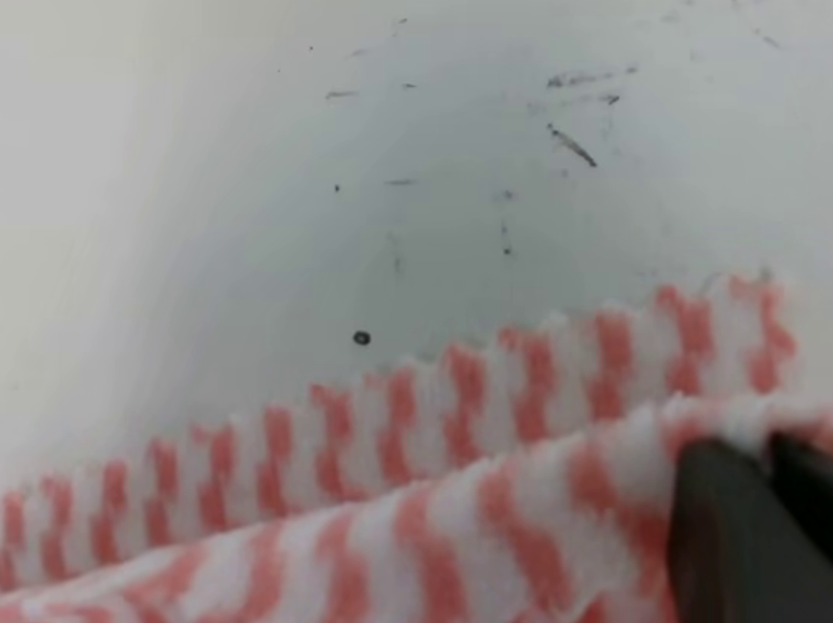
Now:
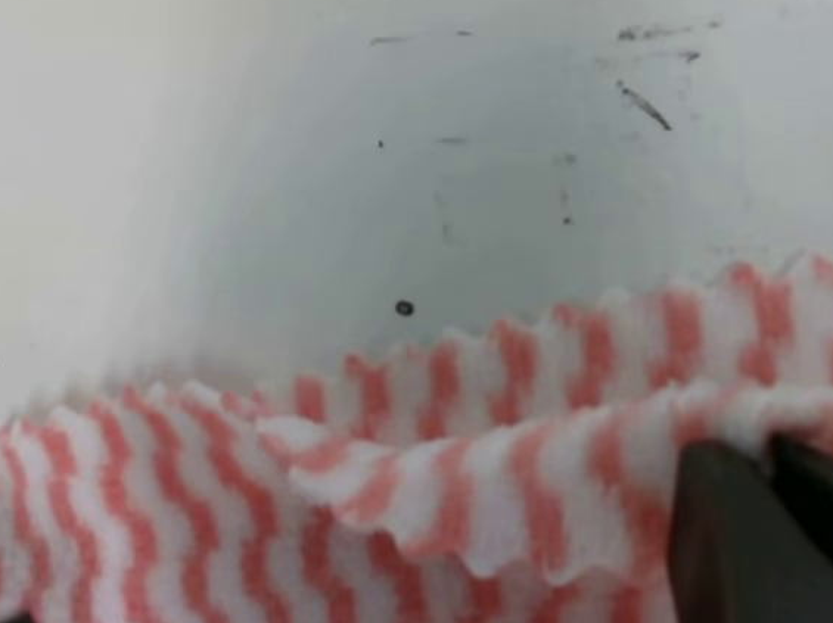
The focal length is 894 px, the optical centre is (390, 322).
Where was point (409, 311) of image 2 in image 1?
[366, 340]
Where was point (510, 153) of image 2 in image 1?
[454, 192]
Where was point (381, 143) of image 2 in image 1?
[337, 187]
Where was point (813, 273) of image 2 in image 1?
[729, 291]
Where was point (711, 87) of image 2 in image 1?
[631, 127]
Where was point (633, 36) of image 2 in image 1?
[560, 83]
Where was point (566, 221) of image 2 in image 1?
[506, 252]
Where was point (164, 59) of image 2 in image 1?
[138, 117]
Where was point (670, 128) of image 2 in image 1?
[595, 165]
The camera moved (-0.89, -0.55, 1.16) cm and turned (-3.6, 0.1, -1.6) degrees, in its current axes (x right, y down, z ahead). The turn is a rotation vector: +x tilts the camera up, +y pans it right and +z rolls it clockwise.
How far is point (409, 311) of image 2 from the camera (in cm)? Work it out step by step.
Match in image 1: (366, 340)
Lens distortion: small
Without the rotation = (366, 340) rotated by (3.6, -0.1, 1.6) degrees = (365, 283)
Parallax in x = 365 - 409 = -44 px
Pixels from centre = 365 - 390 = -25 px
Depth = (focal length * move right - pixels from centre * move ahead) / parallax = (894 * (-0.89) - (-25) * 1.16) / (-44) = (-795.66 - (-29)) / (-44) = -766.66 / (-44) = 17.4 cm
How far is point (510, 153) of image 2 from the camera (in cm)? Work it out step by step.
Match in image 1: (454, 192)
Lens distortion: small
Without the rotation = (454, 192) rotated by (3.6, -0.1, 1.6) degrees = (458, 136)
Parallax in x = 458 - 510 = -52 px
Pixels from centre = 458 - 390 = 68 px
Depth = (focal length * move right - pixels from centre * move ahead) / parallax = (894 * (-0.89) - 68 * 1.16) / (-52) = (-795.66 - 78.88) / (-52) = -874.54 / (-52) = 16.8 cm
